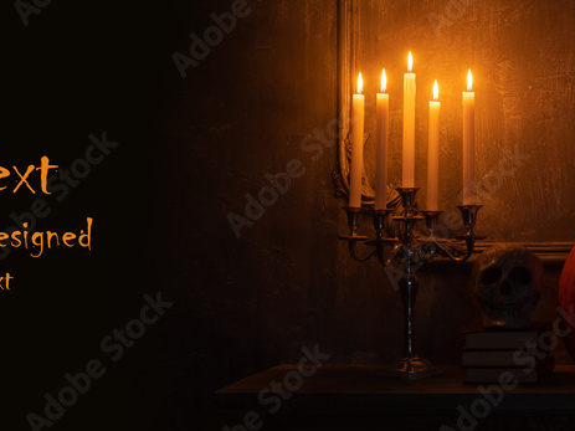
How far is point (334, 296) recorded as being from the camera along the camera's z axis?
7.34 feet

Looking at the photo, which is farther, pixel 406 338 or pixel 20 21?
pixel 20 21

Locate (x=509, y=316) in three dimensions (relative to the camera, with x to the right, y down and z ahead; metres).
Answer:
(0.50, 0.23, 1.81)

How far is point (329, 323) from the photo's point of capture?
223 cm

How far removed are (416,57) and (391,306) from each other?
0.69 meters

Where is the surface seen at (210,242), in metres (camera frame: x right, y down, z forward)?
(-0.21, 0.08, 2.30)

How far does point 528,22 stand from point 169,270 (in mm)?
1204

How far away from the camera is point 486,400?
1666 mm

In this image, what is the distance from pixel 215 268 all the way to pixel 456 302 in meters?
0.67

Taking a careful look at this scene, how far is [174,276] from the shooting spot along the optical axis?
231cm

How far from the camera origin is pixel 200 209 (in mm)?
2308

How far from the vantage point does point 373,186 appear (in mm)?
2197

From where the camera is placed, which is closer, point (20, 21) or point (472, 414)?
point (472, 414)

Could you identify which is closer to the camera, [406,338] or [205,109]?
[406,338]

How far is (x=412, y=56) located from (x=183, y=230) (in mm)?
802

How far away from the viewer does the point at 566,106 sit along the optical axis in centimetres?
216

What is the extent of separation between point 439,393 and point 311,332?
0.61m

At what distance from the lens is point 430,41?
2.23 metres

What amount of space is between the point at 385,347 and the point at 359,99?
2.21 ft

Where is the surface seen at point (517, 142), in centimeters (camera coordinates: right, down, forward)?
(63, -20, 217)

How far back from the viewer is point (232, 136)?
2.30 metres
